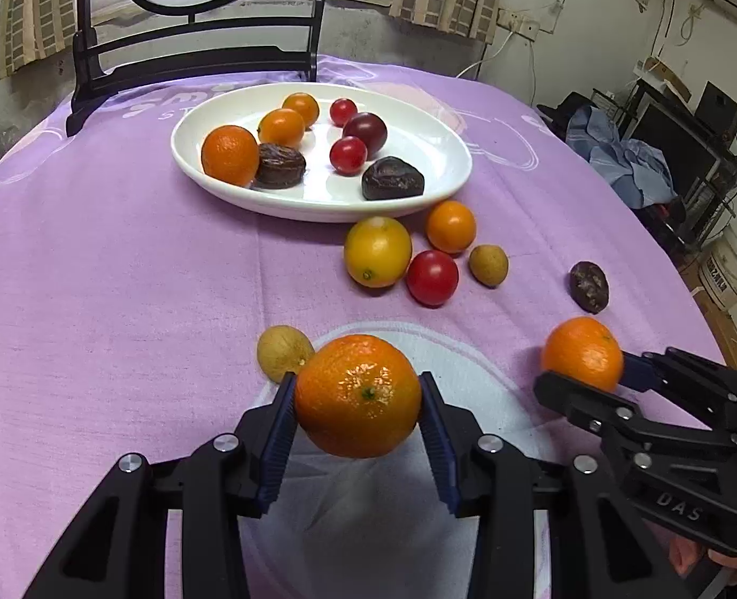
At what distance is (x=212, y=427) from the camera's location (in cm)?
12.6

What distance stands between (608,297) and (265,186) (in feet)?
0.922

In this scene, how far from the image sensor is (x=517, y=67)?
94.3 cm

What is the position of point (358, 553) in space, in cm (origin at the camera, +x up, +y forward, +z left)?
(-10.3, 10.5, 0.3)

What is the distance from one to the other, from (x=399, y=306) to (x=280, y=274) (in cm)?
7.0

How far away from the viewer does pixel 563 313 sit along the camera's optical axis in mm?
213

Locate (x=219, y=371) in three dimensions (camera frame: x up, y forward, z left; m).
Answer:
(-0.034, 0.142, 0.070)

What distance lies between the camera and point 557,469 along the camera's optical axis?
0.229ft

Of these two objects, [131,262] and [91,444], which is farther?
[131,262]

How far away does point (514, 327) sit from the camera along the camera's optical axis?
195mm

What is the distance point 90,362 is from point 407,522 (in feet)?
0.570

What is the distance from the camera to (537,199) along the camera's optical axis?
300mm

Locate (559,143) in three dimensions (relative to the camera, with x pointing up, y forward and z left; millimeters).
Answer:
(262, 442, -324)

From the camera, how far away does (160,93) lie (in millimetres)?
326

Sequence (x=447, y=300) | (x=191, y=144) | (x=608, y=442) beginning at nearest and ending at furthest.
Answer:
(x=608, y=442) → (x=447, y=300) → (x=191, y=144)

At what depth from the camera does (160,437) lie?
4.55 inches

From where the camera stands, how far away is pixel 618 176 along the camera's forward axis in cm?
75.8

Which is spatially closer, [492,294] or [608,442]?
[608,442]

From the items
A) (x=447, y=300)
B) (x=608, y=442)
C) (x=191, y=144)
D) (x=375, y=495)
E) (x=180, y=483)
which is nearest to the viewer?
(x=180, y=483)

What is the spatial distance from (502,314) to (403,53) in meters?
1.090

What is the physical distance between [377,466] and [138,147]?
0.336 metres

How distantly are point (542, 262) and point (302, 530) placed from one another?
0.825 ft

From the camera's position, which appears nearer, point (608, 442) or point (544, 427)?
point (608, 442)
